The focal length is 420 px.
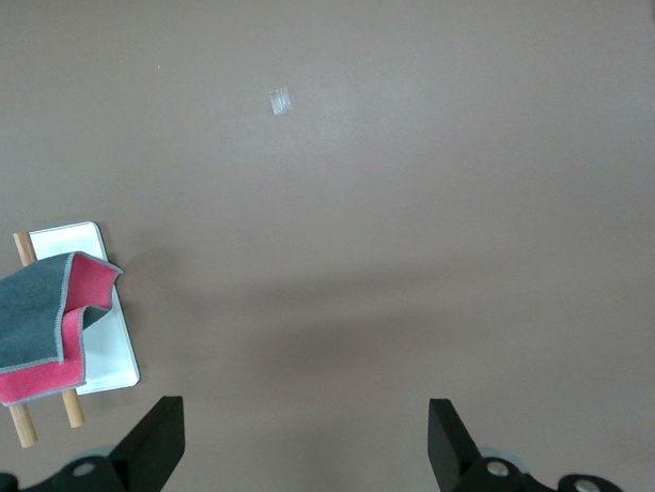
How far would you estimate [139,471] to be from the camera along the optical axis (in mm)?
117

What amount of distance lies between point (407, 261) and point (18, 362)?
18.70 inches

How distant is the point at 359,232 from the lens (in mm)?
562

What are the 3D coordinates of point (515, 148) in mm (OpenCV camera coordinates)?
(248, -129, 539)

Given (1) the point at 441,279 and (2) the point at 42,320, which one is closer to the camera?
(2) the point at 42,320

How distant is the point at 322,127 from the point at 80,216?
0.352 metres

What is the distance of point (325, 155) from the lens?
548 millimetres

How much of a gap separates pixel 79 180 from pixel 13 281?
16.5 cm

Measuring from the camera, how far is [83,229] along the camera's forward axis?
22.32 inches

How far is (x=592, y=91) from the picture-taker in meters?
0.525

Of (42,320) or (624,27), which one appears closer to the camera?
(42,320)

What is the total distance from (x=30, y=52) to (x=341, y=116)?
0.408m

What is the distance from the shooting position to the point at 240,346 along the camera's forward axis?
1.943 feet

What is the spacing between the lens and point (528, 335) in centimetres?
57.8

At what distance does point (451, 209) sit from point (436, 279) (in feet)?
0.323

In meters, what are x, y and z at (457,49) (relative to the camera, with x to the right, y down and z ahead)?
(0.166, -0.249, 0.522)

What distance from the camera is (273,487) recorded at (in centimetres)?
62.7

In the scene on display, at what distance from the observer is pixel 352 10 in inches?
20.42

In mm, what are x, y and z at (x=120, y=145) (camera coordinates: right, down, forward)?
(-275, -133, 553)

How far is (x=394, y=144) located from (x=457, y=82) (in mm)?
111

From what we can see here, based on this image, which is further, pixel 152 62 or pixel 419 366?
pixel 419 366
